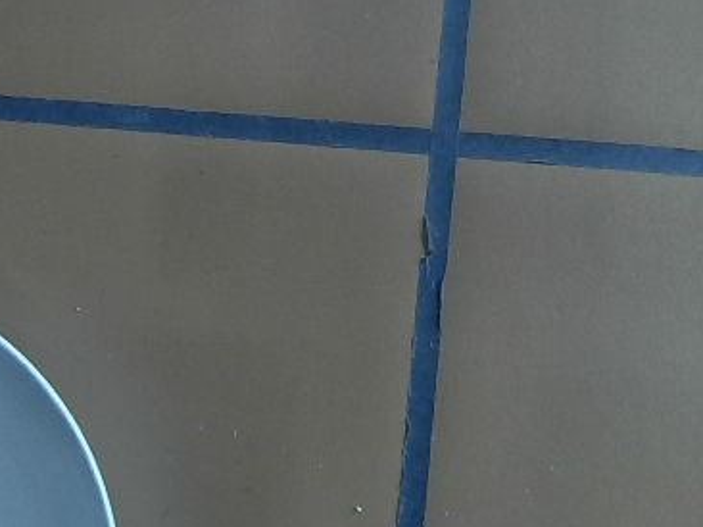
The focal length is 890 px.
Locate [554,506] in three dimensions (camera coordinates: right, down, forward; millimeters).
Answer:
(75, 91, 341)

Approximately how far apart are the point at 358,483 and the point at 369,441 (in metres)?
0.017

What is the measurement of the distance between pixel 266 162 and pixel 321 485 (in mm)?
126

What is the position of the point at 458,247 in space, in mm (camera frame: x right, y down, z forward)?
(41, -6, 344)

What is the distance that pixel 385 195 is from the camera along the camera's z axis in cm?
34.5

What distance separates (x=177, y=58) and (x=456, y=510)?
205mm

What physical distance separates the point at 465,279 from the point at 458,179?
0.038 m

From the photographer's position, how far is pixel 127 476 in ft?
1.114

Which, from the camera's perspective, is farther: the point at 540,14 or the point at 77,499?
the point at 540,14

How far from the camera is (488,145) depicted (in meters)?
0.346

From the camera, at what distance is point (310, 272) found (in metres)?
0.343

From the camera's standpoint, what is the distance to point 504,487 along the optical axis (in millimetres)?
341

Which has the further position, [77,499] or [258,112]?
[258,112]

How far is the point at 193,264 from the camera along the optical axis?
0.342m

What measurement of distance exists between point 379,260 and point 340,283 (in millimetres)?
17

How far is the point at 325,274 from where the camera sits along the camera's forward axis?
34.3 cm

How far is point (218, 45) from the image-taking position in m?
0.346

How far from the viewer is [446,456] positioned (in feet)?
1.118

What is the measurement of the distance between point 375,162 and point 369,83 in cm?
3.1

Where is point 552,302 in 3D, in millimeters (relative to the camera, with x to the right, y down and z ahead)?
(76, 15, 344)
